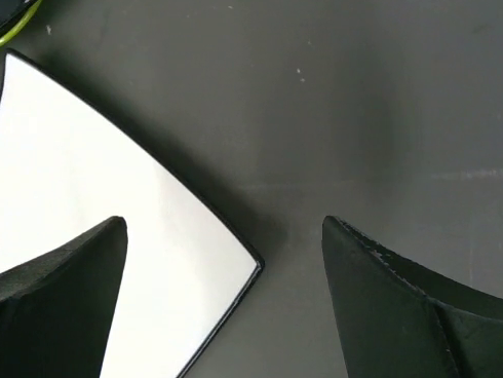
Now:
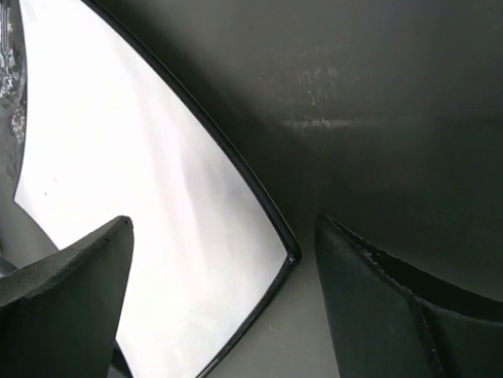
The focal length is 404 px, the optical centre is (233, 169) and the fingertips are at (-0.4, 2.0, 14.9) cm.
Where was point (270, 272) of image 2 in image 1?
[237, 280]
